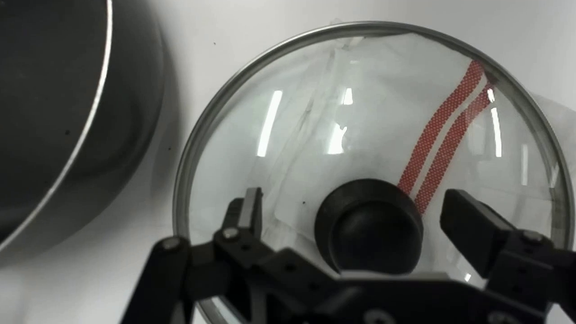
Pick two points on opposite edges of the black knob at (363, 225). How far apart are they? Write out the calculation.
True size ≈ 6.0 cm
Edge pixels: (315, 223), (423, 228)
Size in the image = √((423 - 315)² + (228 - 223)²) = 108 px
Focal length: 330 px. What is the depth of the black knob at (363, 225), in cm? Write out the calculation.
Depth = focal length · true size / size in the image = 330 · 6.0 / 108 = 18.3 cm
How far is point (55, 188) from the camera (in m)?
0.129
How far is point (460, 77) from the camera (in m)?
0.203
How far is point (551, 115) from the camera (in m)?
0.220
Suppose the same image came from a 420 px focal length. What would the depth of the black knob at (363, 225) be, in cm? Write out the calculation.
Depth = focal length · true size / size in the image = 420 · 6.0 / 108 = 23.3 cm
